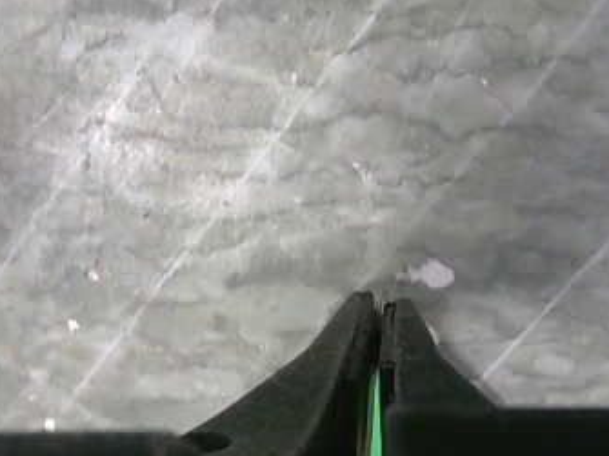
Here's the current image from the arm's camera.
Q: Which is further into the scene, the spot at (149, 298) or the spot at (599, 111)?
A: the spot at (149, 298)
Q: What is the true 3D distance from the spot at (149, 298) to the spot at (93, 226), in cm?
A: 2 centimetres
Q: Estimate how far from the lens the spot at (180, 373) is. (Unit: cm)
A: 18 centimetres
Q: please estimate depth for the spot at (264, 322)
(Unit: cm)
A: 17 centimetres
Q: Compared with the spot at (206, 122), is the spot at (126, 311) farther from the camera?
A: yes
